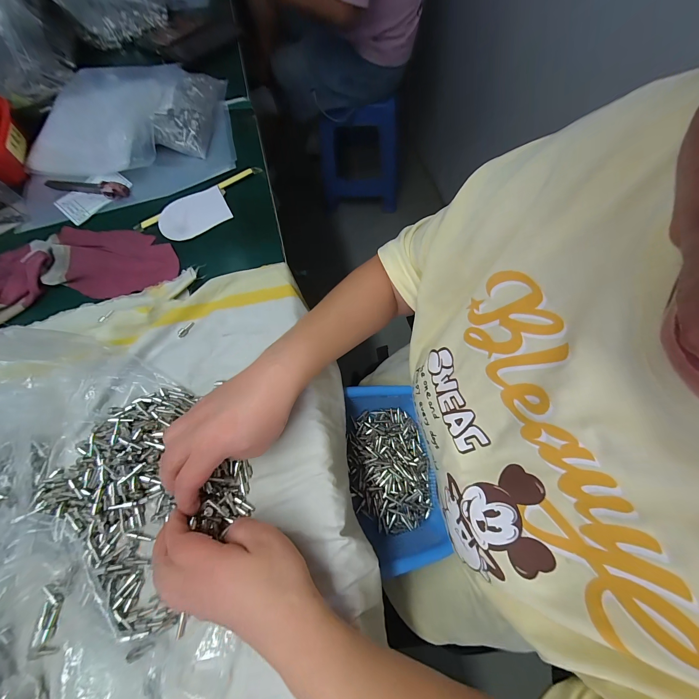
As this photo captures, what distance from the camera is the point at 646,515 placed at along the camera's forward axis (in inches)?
5.95

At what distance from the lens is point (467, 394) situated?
239 mm

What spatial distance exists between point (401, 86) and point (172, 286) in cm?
116.7

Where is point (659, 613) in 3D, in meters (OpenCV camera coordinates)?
(0.147, 0.125, 0.140)

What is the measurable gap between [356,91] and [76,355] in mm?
1146

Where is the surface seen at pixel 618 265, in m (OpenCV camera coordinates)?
(0.153, -0.048, 0.167)

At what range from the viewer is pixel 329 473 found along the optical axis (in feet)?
0.937

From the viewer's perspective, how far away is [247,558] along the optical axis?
209 mm

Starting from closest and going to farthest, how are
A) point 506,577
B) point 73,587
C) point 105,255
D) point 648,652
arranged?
1. point 648,652
2. point 506,577
3. point 73,587
4. point 105,255

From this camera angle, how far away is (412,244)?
298 millimetres

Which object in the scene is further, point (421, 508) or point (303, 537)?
point (421, 508)

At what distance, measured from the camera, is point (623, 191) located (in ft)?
0.545

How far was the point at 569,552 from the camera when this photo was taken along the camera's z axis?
0.575 ft

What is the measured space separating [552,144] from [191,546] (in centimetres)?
38.2

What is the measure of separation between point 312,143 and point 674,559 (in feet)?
5.364

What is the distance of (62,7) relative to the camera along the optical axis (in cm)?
59.2

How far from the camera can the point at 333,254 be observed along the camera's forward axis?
160.4 centimetres

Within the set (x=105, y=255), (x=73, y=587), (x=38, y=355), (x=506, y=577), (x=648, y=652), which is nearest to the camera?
(x=648, y=652)

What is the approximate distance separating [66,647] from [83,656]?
17 millimetres

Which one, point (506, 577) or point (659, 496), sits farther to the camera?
point (506, 577)

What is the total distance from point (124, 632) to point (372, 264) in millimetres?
405

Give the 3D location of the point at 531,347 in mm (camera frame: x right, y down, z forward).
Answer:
(128, -1, 206)

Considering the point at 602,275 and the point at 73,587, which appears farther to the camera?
the point at 73,587
